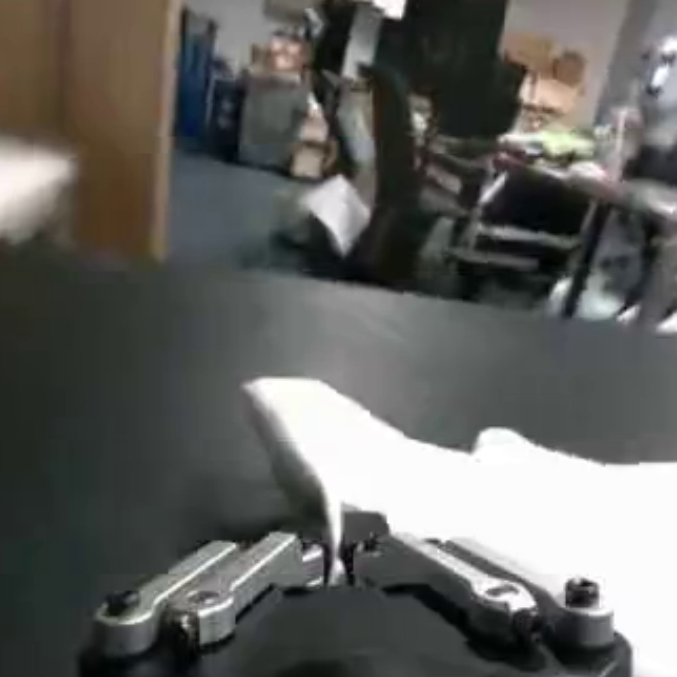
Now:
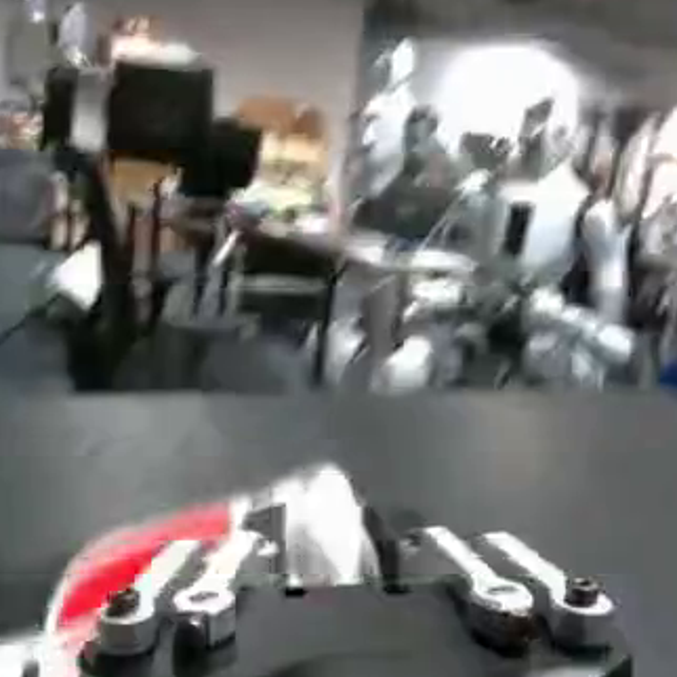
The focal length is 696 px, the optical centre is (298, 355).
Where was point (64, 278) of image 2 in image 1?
[311, 205]
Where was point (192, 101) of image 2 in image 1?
[481, 30]
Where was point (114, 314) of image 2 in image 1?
[384, 237]
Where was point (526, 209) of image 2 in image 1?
out of view
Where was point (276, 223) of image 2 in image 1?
[550, 166]
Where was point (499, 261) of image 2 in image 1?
out of view
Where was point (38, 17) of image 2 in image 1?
out of view
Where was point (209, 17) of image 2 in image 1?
out of view
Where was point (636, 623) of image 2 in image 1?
out of view
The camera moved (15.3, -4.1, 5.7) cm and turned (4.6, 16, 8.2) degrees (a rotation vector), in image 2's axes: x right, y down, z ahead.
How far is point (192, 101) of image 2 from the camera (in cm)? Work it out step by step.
In image 1: (481, 30)
Lens distortion: small
With the camera's turn undone = (481, 30) rotated by (-4.6, -16, -8.2) degrees = (239, 95)
Shift in x = 239 - 192 = 47 px
Pixels from centre = 239 - 298 = -59 px
Depth = (focal length * move right - pixels from centre * move ahead) / shift = (696 * 15.3 - (-59) * 5.7) / 47 = (10648.8 - (-336.3)) / 47 = 10985.1 / 47 = 233.7 cm
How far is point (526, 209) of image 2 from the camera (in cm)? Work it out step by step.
In image 1: out of view, so can't triangulate
Estimated depth ≈ 205.8 cm
